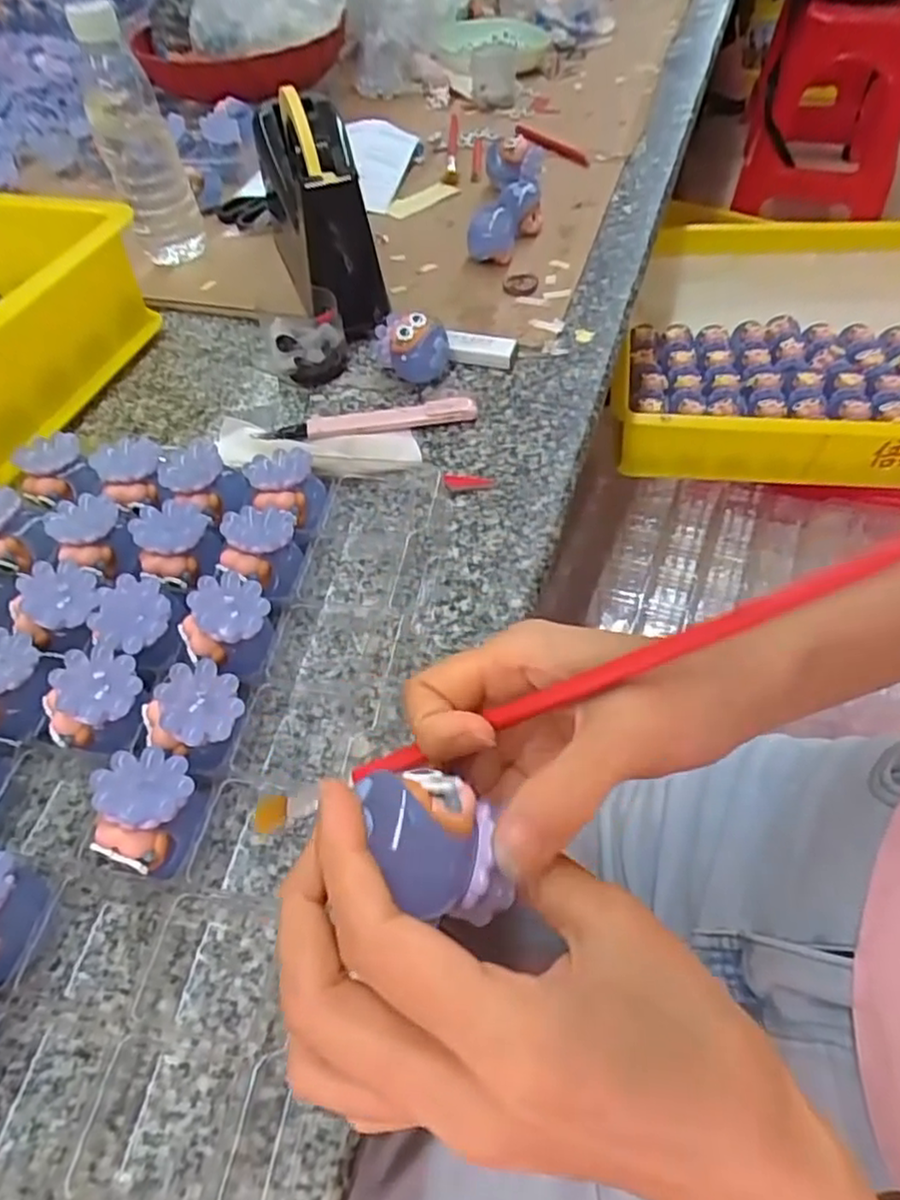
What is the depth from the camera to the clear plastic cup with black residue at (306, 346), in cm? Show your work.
Opposite edges: (269, 350), (348, 350)
True size across the line of sight ~ 5.9 cm
Apparent size = 348 - 269 = 79 px
Focal length ~ 690 px
Distance = focal length * true size / apparent size = 690 * 5.9 / 79 = 51.5 cm
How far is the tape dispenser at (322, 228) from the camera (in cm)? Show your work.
Opposite edges: (287, 86), (348, 341)
True size across the line of sight ~ 21.0 cm
Apparent size = sqrt((348 - 287)**2 + (341 - 86)**2) = 262 px
Distance = focal length * true size / apparent size = 690 * 21.0 / 262 = 55.3 cm
